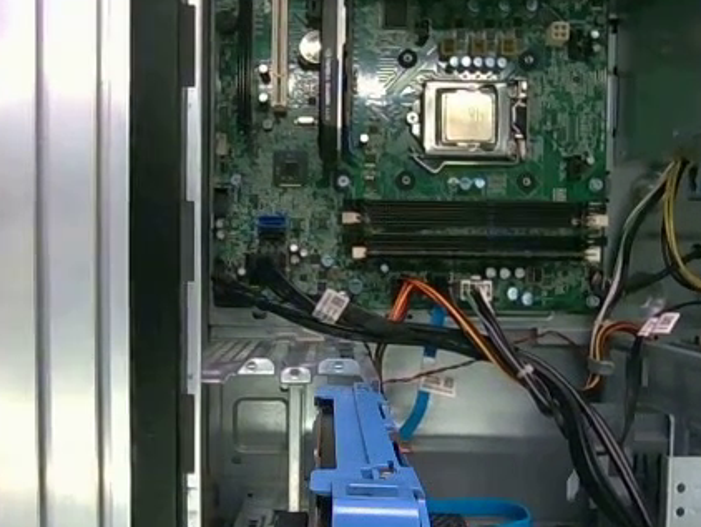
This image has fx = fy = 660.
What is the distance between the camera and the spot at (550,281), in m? ~0.418 metres
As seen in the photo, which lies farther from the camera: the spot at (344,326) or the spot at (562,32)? the spot at (562,32)
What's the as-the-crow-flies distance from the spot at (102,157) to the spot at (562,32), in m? ~0.302 metres
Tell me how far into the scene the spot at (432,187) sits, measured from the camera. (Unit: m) ~0.415 metres
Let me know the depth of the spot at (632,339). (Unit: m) ~0.373 metres
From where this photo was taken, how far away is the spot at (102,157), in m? ~0.425 metres
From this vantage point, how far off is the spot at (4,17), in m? ~0.425 metres
